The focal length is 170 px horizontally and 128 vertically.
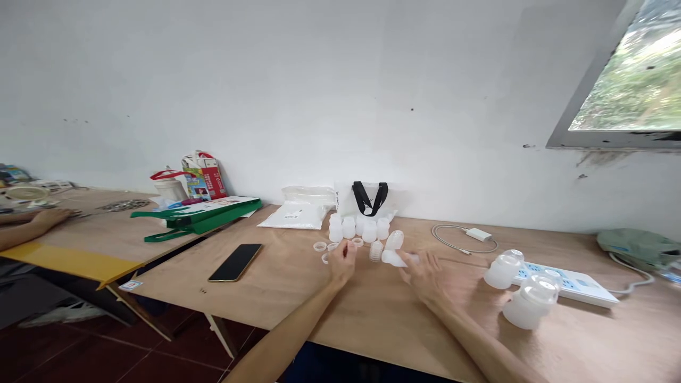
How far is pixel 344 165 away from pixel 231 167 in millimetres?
643

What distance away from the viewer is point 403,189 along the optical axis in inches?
30.20

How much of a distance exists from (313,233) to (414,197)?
1.603ft

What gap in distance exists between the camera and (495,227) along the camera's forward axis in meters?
0.74

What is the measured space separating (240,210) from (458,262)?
93.9 centimetres

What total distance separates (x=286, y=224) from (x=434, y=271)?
55.9 centimetres

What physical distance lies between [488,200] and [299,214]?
0.82 m

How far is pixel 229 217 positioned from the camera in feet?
2.57

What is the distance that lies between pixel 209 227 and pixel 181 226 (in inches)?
5.28

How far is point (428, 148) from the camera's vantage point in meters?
0.68

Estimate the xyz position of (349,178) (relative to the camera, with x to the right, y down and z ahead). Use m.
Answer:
(0.018, -0.091, 0.775)

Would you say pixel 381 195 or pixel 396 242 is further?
pixel 381 195

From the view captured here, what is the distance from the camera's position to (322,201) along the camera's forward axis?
0.88 m

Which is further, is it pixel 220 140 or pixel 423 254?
pixel 220 140

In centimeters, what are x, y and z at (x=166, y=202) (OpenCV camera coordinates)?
(-85.4, 6.0, 81.2)

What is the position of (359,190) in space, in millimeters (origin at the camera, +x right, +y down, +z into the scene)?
(51, -15, 600)

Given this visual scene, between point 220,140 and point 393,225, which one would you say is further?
point 220,140

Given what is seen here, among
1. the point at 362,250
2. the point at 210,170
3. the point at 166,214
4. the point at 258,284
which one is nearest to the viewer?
the point at 258,284

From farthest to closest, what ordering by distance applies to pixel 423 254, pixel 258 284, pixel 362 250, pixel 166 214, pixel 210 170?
pixel 210 170, pixel 166 214, pixel 362 250, pixel 258 284, pixel 423 254

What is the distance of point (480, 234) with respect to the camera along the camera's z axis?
64.4 cm

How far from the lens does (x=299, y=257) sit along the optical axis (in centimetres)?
55.0

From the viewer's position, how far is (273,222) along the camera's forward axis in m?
0.73

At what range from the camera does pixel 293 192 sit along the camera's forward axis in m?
0.89
